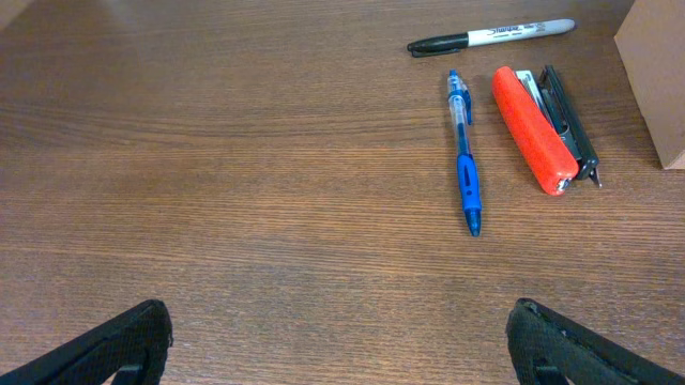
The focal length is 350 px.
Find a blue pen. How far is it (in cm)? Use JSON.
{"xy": [460, 96], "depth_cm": 25.9}
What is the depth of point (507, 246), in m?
0.203
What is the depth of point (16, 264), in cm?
25.1
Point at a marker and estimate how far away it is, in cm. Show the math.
Pixel: (443, 44)
Endpoints: (409, 50), (574, 23)
Size in the image = √((574 - 409)² + (50 - 23)²) = 167 px
Physical size ≈ 13.6 cm
Depth = focal length · physical size / size in the image = 350 · 13.6 / 167 = 28.5 cm
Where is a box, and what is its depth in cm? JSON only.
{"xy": [650, 42], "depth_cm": 23.5}
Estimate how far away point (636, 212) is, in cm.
20.2
